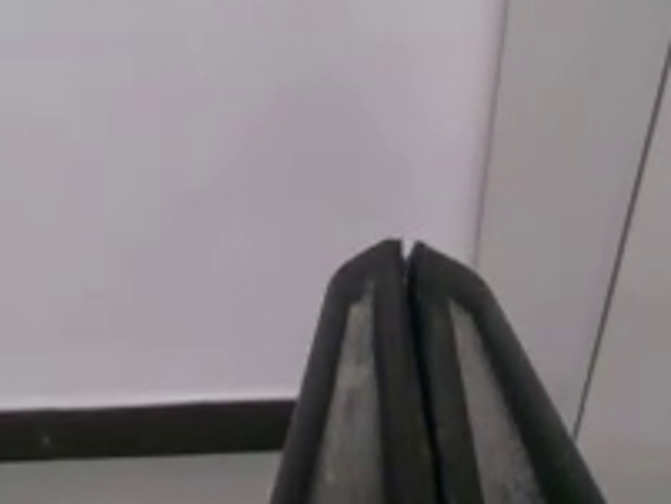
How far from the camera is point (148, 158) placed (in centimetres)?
71.2

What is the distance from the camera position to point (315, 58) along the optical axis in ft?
2.223

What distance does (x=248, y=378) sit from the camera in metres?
0.847

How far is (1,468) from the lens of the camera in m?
0.863

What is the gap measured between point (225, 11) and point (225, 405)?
330mm

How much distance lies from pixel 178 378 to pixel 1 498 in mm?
172

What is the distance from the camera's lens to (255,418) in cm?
86.0

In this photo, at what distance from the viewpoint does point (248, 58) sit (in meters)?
0.674

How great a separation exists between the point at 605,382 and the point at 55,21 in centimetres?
37.5

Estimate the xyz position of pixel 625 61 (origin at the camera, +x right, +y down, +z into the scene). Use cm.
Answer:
(11.8, -7.7, 45.4)

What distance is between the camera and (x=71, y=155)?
70.4 centimetres

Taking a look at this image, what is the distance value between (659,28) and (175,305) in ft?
1.516

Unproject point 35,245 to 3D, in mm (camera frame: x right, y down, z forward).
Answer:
(-207, -4, 746)

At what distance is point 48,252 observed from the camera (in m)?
0.751

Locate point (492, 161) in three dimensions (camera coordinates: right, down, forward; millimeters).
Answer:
(99, -57, 704)

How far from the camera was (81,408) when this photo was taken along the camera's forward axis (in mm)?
842
